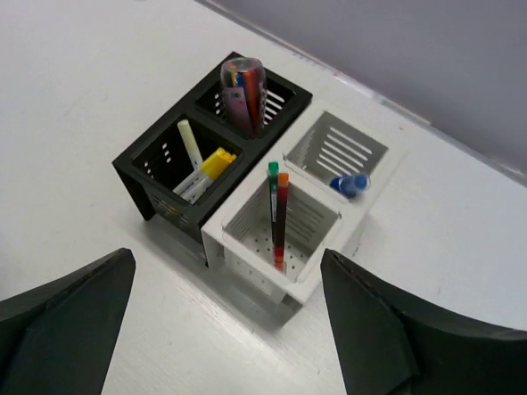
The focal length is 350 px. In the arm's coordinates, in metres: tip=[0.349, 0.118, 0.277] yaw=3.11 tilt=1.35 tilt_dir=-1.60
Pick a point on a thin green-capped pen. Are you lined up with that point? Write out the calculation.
Thin green-capped pen: pixel (274, 167)
Where the gripper would land, going straight down: (232, 340)
Gap right in the picture: about 0.036 m
Gap up in the picture: about 0.131 m
Picture right, in the arm's axes = (cos(yaw), sin(yaw)) = (cos(3.11), sin(3.11)) = (-1.000, 0.032)
Picture up, in the arm's axes = (-sin(yaw), cos(yaw)) = (-0.032, -1.000)
Move = gap right * picture right + gap up * picture up = 0.036 * (-1.000, 0.032) + 0.131 * (-0.032, -1.000) = (-0.040, -0.130) m
New position = tip + move = (0.349, 0.118) + (-0.040, -0.130) = (0.309, -0.012) m
Distance to move = sqrt((-0.040)^2 + (-0.130)^2) = 0.136 m
Lined up (within 0.02 m)? 0.136 >= 0.02, so no
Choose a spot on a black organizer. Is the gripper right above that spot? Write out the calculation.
Black organizer: pixel (155, 164)
Where the gripper would land, going straight down: (232, 340)
Gap right in the picture: about -0.083 m
Gap up in the picture: about 0.163 m
Picture right, in the arm's axes = (cos(yaw), sin(yaw)) = (cos(3.11), sin(3.11)) = (-1.000, 0.032)
Picture up, in the arm's axes = (-sin(yaw), cos(yaw)) = (-0.032, -1.000)
Move = gap right * picture right + gap up * picture up = -0.083 * (-1.000, 0.032) + 0.163 * (-0.032, -1.000) = (0.078, -0.166) m
New position = tip + move = (0.349, 0.118) + (0.078, -0.166) = (0.427, -0.048) m
Distance to move = sqrt(0.078^2 + (-0.166)^2) = 0.183 m
Lined up (within 0.02 m)? 0.183 >= 0.02, so no
